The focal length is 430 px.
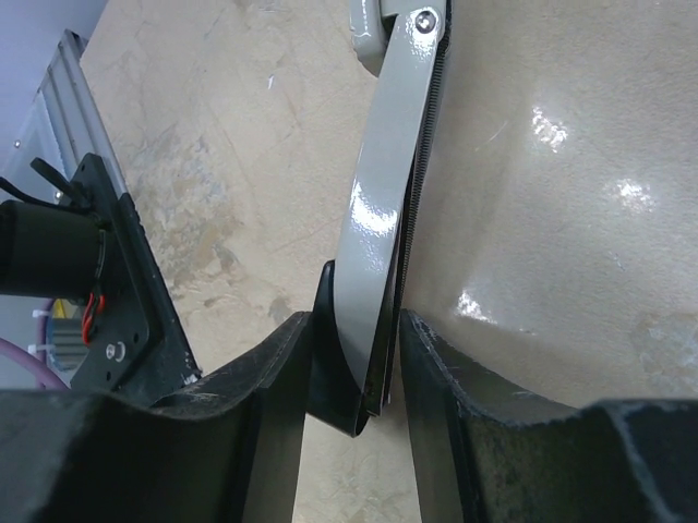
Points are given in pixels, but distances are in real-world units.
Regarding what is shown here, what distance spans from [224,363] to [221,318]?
2.5 centimetres

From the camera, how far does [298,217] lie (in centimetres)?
21.7

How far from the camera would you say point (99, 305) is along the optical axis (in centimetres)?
30.0

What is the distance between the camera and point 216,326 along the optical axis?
0.244m

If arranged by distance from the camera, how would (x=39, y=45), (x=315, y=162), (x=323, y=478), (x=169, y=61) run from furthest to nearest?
(x=39, y=45), (x=169, y=61), (x=315, y=162), (x=323, y=478)

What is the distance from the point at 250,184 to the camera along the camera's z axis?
24.4 centimetres

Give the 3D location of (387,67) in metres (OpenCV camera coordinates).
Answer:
(0.009, -0.062, 0.131)

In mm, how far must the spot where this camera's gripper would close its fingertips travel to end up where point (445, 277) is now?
42

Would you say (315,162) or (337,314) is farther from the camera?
(315,162)

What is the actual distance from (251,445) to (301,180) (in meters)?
0.167

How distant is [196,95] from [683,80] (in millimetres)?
271

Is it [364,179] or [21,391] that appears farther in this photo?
[364,179]

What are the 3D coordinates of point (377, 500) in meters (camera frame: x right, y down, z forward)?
(0.008, 0.093, 0.170)

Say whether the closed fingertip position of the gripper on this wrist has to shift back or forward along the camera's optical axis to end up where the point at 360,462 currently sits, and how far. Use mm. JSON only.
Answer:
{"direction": "forward", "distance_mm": 27}

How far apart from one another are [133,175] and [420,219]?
0.256 meters

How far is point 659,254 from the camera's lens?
12.6 centimetres

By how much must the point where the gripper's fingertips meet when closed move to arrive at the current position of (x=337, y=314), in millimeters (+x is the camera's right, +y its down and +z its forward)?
(-5, -2, -5)

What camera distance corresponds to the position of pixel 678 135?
127 millimetres

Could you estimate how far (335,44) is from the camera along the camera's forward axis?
219 millimetres

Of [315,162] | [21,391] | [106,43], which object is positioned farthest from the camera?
[106,43]

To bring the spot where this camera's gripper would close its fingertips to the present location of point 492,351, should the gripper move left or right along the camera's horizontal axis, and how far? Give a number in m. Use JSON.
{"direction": "right", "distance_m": 0.049}

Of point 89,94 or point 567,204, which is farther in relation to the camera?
point 89,94

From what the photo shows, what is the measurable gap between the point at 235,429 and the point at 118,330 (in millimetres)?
264

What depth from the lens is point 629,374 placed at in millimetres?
127

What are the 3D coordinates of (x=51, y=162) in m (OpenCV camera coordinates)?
(-0.306, -0.105, 0.424)

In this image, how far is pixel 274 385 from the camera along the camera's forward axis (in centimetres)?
8.7

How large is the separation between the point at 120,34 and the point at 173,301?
0.893 ft
